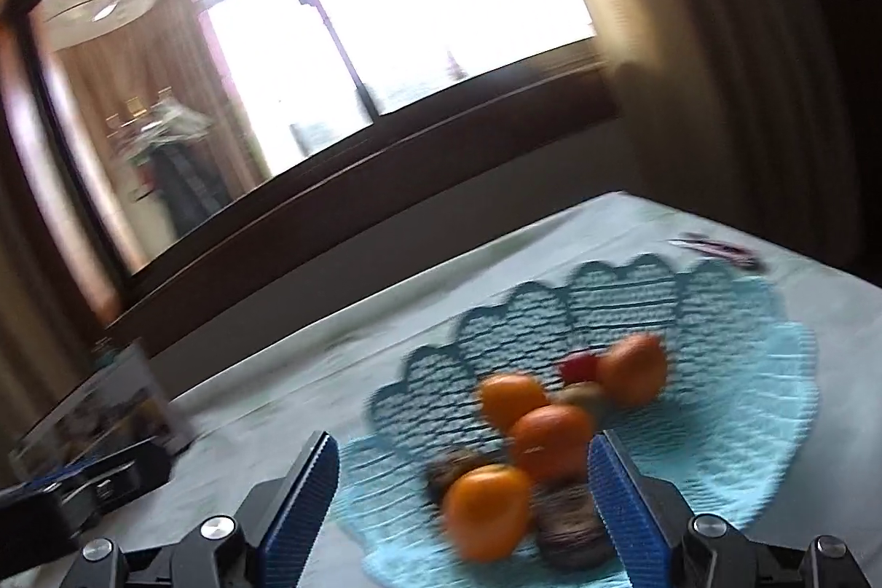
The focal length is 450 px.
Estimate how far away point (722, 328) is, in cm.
19.6
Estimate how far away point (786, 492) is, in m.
0.139
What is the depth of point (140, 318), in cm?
77.9
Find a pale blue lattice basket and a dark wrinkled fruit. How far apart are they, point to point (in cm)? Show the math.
Pale blue lattice basket: pixel (729, 420), depth ≈ 17.1 cm
Dark wrinkled fruit: pixel (458, 460), depth ≈ 20.3 cm
Offset in the image plane ≈ 12.2 cm
Depth offset = 20.3 - 17.1 = 3.2 cm
Total distance = √(offset in the image plane² + depth offset²) = √(12.2² + 3.2²) = 12.6 cm
